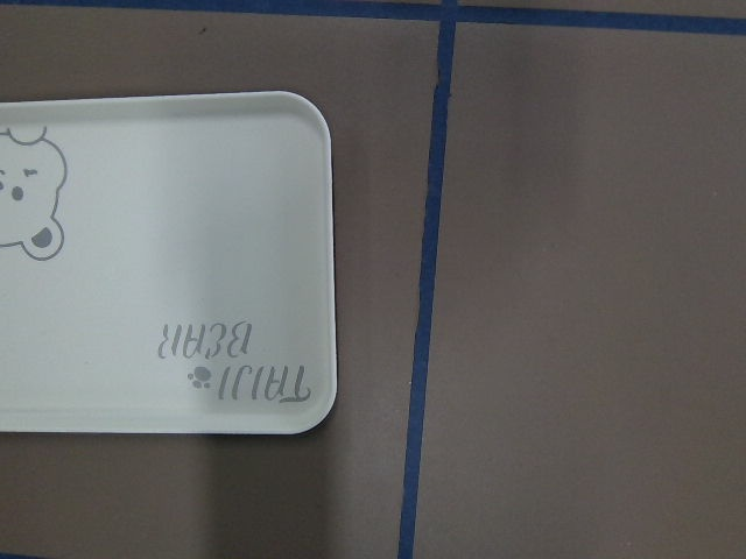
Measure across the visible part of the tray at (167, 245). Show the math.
Physical size ≈ 22.4 cm
Opposite edges: (168, 97), (168, 432)
Size in pixels = 432 - 97 = 335 px
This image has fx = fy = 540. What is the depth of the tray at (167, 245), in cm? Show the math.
Depth = focal length * physical size / size in pixels = 540 * 22.4 / 335 = 36.1 cm
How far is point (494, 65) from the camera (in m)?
0.343
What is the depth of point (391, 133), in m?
0.349
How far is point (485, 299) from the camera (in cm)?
35.4
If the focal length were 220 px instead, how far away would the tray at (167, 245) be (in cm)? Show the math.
Depth = focal length * physical size / size in pixels = 220 * 22.4 / 335 = 14.7 cm
